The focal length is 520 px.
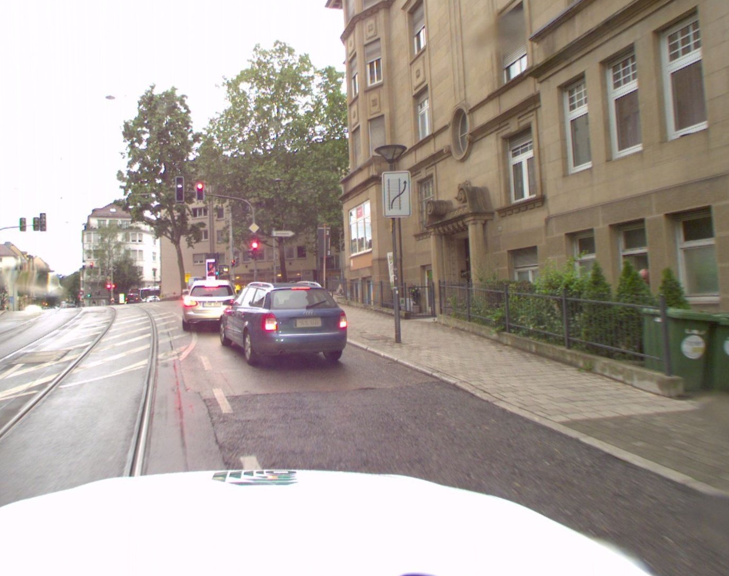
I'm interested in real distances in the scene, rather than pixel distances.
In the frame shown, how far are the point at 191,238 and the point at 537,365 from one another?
52.4 m

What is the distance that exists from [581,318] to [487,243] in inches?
292

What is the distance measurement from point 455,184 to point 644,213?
321 inches

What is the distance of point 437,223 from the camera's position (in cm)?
1771

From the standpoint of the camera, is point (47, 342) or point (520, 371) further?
point (47, 342)

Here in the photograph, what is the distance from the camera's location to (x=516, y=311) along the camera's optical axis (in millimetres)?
11832

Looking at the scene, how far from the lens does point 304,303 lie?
8784mm

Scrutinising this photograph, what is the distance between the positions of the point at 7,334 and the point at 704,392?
16.4m

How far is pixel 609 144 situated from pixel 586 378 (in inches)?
207

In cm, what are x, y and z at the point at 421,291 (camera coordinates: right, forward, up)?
(186, 2037, -11)

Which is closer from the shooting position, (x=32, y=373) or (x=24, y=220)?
(x=32, y=373)

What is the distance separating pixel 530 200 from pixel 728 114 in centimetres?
563

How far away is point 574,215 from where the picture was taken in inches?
470

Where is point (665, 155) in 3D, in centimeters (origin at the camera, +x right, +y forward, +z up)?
(486, 1009, 223)

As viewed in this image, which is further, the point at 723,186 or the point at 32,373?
the point at 723,186

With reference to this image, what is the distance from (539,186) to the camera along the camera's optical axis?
47.4 feet

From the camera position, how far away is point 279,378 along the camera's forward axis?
26.5ft

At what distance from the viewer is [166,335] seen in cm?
1267

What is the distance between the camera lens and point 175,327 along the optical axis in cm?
1514

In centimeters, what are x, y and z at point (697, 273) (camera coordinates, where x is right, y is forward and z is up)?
(524, 1000, 25)

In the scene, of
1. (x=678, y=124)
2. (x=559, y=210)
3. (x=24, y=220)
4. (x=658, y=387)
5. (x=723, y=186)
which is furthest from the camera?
(x=24, y=220)

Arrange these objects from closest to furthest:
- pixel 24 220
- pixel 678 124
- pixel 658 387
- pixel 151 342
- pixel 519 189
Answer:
1. pixel 658 387
2. pixel 678 124
3. pixel 151 342
4. pixel 519 189
5. pixel 24 220

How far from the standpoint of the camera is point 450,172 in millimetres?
18197
